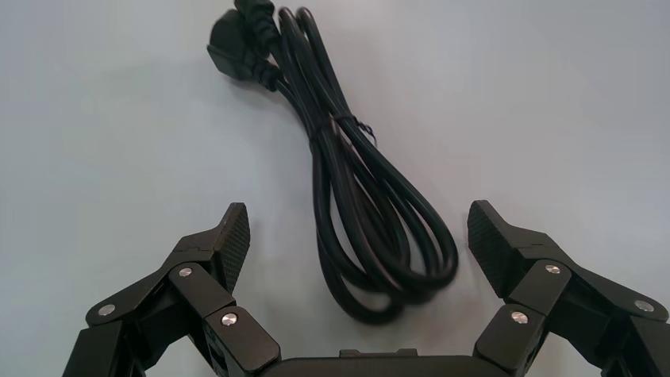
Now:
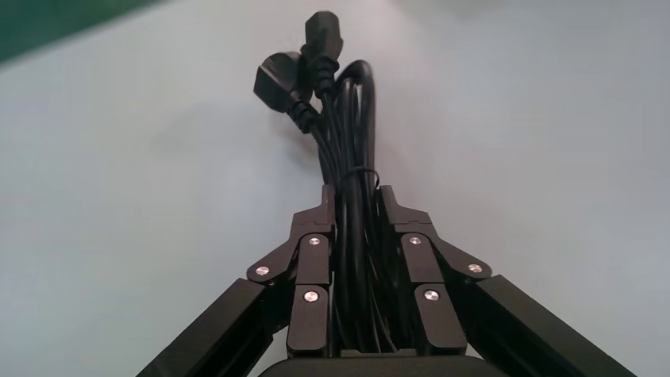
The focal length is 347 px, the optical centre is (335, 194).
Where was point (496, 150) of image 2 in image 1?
[430, 45]
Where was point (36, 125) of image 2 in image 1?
out of view
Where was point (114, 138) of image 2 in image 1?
[44, 72]
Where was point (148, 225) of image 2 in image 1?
[87, 149]
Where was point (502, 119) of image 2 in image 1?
[437, 16]
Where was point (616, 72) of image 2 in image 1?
out of view
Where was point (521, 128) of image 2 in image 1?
[454, 23]
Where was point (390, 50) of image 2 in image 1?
out of view
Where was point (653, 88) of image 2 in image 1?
out of view
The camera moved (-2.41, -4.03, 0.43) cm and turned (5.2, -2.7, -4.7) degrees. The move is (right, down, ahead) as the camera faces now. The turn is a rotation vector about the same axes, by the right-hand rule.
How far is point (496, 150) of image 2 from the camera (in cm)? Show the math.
Same point in image 1: (430, 45)
Lens distortion: small
Without the rotation = (430, 45) rotated by (-5.2, 2.7, 4.7) degrees = (455, 88)
Shift in y = 88 − 150 = -62 px
Pixels from centre = 88 − 194 = -106 px
Depth = (focal length × move down − pixels from centre × move ahead) / shift = (347 × (-4.03) − (-106) × 0.43) / (-62) = (-1398.41 − (-45.58)) / (-62) = -1352.83 / (-62) = 21.8 cm
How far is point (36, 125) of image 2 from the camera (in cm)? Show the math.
Same point in image 1: out of view, so can't triangulate
Depth ≈ 29.7 cm
